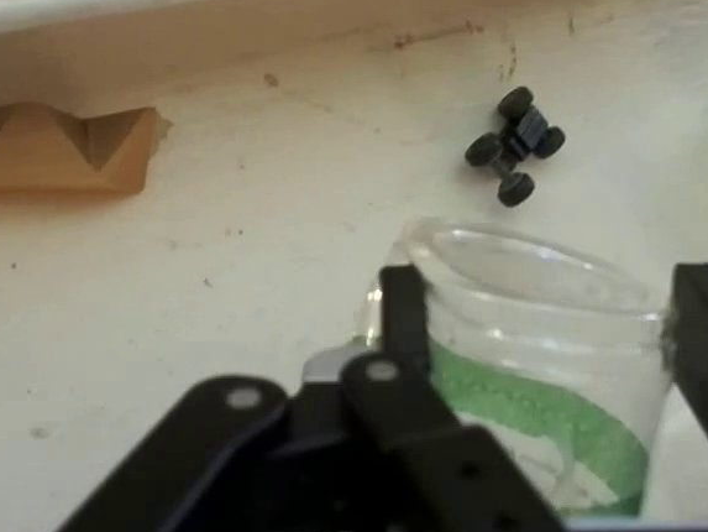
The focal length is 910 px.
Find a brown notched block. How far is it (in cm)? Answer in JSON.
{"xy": [17, 147], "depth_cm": 23.7}
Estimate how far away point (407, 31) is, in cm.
31.7
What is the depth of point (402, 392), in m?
0.119
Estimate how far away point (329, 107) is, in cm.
30.0
